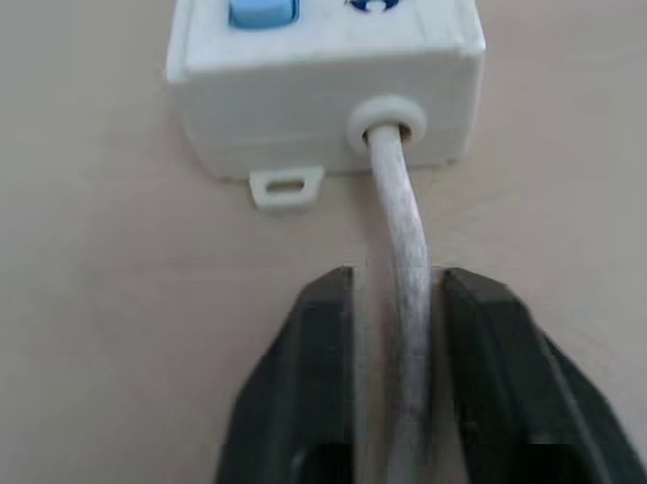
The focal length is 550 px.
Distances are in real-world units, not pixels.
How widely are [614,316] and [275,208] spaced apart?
0.071 meters

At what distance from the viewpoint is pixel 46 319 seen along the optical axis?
11.6cm

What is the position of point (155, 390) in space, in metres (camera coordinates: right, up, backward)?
(-0.032, -0.028, -0.104)

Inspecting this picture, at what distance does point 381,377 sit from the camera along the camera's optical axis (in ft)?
0.302

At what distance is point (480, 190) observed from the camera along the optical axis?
0.381ft

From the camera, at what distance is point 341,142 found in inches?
4.40

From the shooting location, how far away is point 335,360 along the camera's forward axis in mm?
68

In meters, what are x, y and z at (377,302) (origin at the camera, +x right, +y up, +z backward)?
(0.010, -0.012, -0.104)

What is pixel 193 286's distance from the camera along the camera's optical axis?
114 millimetres

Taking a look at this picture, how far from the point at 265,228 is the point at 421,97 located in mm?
42

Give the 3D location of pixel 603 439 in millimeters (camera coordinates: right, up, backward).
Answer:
(32, -23, -60)

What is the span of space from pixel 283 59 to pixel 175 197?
46 millimetres

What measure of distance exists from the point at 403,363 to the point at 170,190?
0.228 ft

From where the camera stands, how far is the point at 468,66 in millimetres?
97

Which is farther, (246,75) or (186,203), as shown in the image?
(186,203)

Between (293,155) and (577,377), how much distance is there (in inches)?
2.75

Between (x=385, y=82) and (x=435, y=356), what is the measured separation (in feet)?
0.164

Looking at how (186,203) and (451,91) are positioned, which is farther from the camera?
(186,203)

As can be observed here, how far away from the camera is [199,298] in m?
0.113

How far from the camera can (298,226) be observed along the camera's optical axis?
0.117 meters
